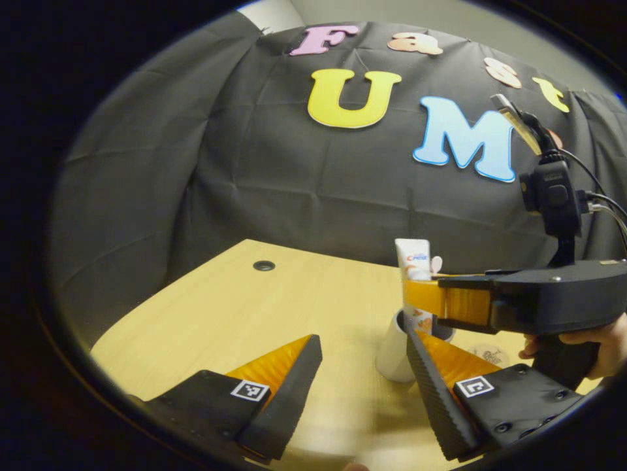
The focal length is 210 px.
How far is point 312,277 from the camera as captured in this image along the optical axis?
0.514 meters

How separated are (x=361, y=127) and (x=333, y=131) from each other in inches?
4.09

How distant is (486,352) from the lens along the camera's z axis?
0.722ft

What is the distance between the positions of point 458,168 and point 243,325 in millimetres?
837

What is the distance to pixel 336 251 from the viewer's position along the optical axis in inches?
29.89

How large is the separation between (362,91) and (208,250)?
3.301 feet

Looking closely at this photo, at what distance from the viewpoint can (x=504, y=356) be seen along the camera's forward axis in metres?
0.193

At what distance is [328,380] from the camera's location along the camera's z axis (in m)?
0.220

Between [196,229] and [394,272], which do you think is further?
[196,229]

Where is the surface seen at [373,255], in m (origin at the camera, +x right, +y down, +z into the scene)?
(0.215, 0.082, 0.731)

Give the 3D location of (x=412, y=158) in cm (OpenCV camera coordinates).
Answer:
(33.7, -31.7, 63.6)

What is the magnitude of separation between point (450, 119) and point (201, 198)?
1105 millimetres

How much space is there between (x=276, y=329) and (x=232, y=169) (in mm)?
734

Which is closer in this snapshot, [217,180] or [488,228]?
[488,228]

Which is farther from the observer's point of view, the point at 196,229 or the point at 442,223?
the point at 196,229

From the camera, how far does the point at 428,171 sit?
62.7 cm

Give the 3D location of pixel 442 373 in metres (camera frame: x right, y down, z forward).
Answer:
(0.058, 0.077, 0.065)

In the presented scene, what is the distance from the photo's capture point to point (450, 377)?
59 mm

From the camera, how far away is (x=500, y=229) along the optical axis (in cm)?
58.4

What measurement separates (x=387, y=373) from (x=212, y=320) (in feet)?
1.011

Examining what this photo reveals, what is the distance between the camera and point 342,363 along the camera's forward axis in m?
0.252
